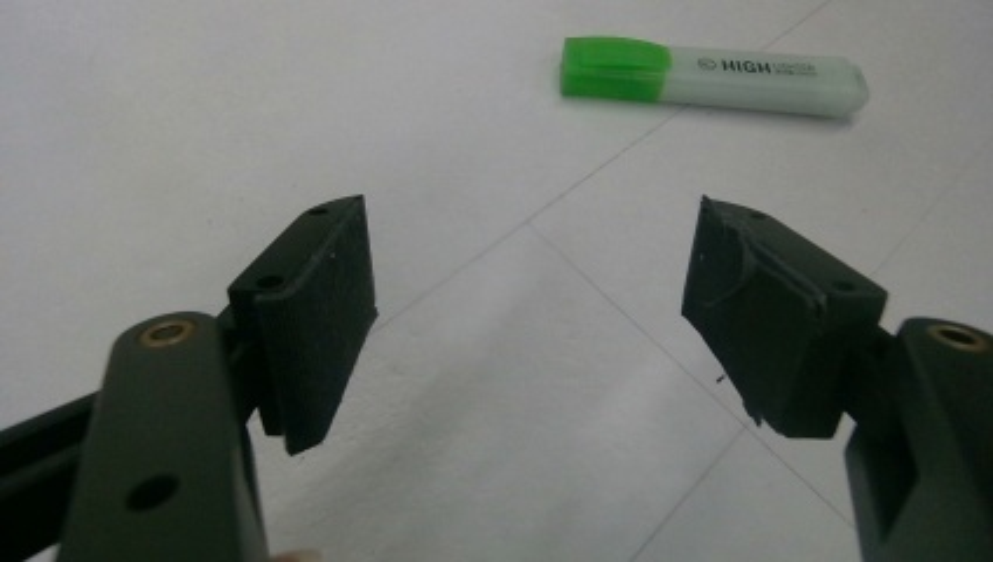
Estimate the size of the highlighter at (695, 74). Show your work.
Actual size ≈ 11.7 cm
Opposite edges: (563, 64), (867, 89)
Apparent size = √((867 - 563)² + (89 - 64)²) = 305 px
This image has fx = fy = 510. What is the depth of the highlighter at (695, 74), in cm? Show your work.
Distance from the camera = focal length · actual size / apparent size = 510 · 11.7 / 305 = 19.6 cm
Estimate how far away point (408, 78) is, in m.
0.206
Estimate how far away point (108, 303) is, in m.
0.154
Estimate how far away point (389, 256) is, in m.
0.167
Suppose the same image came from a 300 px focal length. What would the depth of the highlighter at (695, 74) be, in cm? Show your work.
Distance from the camera = focal length · actual size / apparent size = 300 · 11.7 / 305 = 11.5 cm
